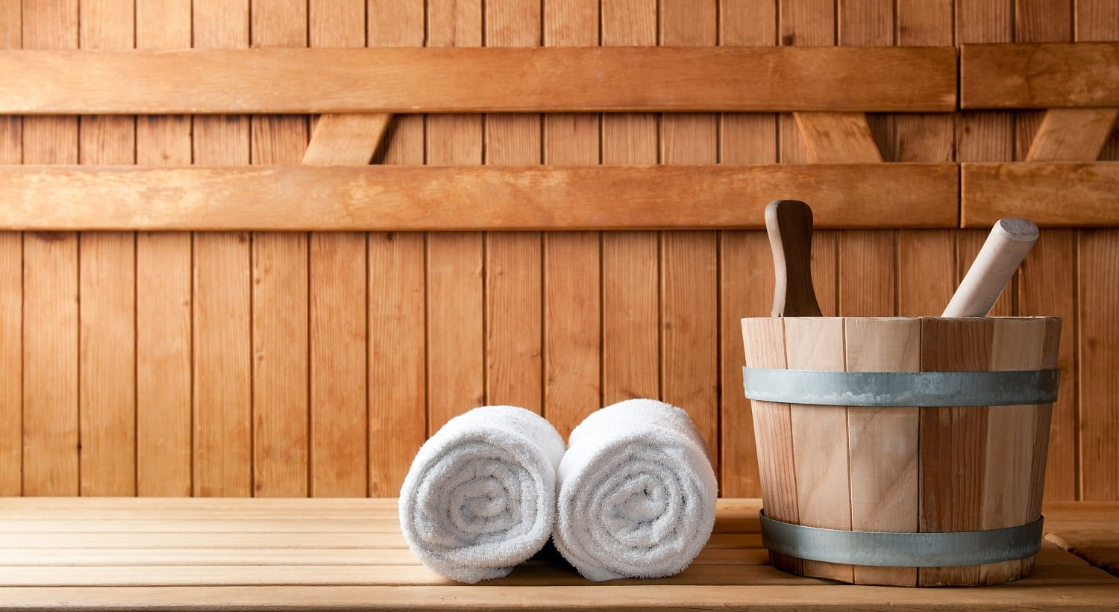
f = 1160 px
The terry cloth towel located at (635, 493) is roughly 0.129 m across.
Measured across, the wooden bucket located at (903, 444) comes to 0.229 m.
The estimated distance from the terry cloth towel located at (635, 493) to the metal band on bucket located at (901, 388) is 0.227 m.
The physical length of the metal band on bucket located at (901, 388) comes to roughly 0.244 m.
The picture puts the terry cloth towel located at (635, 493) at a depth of 0.946 m.
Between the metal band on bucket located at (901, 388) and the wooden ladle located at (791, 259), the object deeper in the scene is the wooden ladle.
